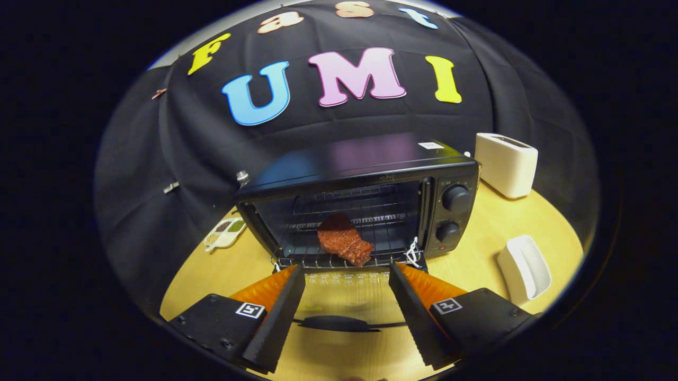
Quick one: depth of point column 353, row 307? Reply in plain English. The distance between the lens and point column 353, row 307 is 20.1 centimeters.
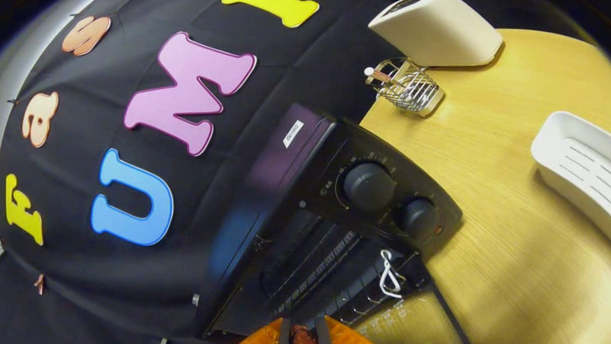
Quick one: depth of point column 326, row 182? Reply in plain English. The distance between the lens and point column 326, row 182 is 17.1 centimeters.
